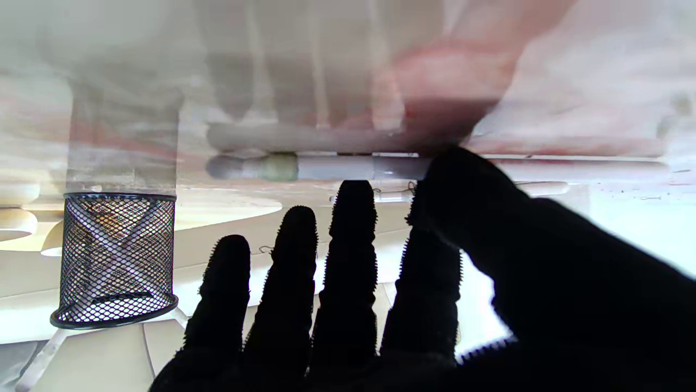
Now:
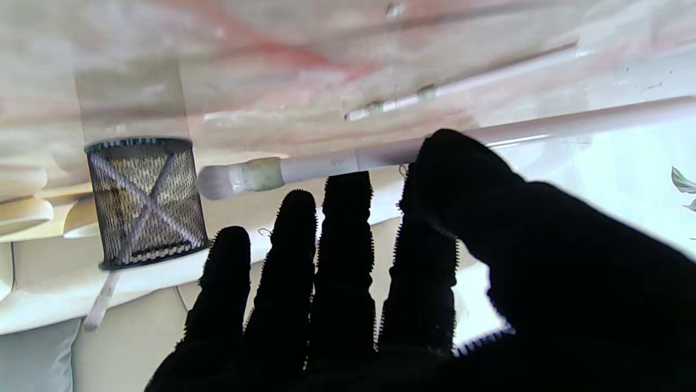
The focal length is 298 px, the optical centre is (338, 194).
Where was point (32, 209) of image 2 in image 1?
[16, 220]
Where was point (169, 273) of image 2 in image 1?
hidden
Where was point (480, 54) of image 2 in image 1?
hidden
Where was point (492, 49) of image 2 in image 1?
hidden
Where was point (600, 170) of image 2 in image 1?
hidden
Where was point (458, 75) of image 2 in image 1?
hidden
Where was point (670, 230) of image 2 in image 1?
hidden
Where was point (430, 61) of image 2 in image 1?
hidden
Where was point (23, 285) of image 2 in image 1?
out of view
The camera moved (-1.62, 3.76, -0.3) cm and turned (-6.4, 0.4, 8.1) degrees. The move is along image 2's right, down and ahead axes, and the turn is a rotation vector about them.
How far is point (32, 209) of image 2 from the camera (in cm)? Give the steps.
Same point in image 1: (16, 220)
Lens distortion: too large to triangulate
Estimated depth ≈ 46.3 cm
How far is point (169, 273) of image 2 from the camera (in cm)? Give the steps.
Same point in image 1: hidden, so can't triangulate
Estimated depth ≈ 45.7 cm
